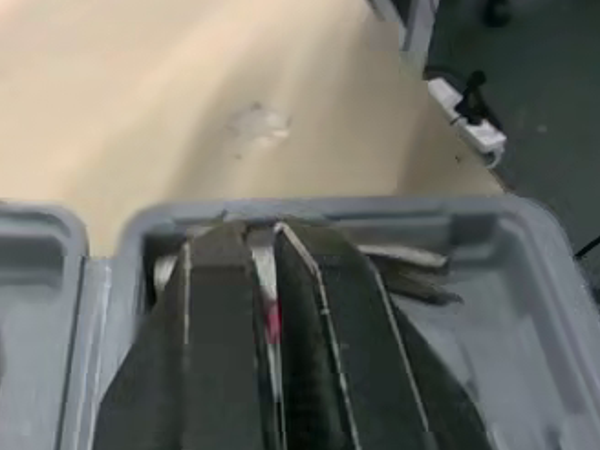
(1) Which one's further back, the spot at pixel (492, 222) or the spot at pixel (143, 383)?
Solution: That would be the spot at pixel (492, 222).
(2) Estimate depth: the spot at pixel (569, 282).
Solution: Somewhere near 194 mm.
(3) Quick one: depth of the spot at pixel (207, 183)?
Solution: The depth is 267 mm.
